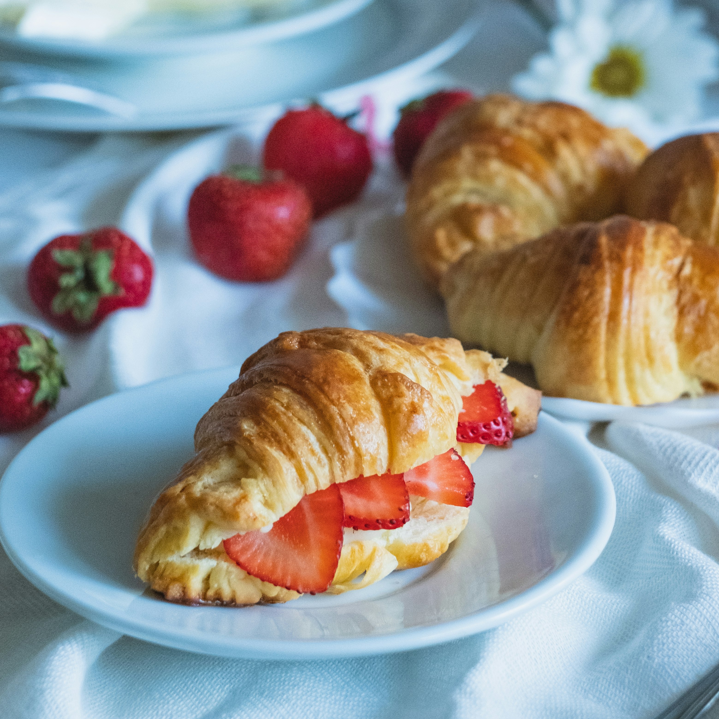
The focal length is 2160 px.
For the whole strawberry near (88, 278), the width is 3 centimeters.
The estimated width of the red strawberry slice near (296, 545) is 3 centimeters.
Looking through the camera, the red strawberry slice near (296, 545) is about 56 centimeters away.
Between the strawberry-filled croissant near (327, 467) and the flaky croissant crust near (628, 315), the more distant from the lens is the flaky croissant crust.
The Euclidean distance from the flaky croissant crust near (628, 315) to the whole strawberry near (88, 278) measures 19 centimeters.
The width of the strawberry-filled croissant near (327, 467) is 7 centimeters.
